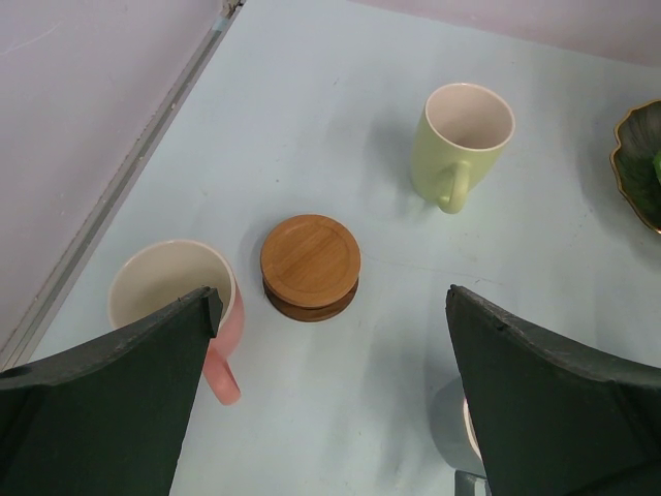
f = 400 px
the pink mug at <168, 269> left-right relation to gripper = Left
claw tip to the yellow-green mug at <467, 121> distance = 31.2 centimetres
the pink mug at <168, 269> forward offset from the jaw tips along the approach axis = 9.8 centimetres
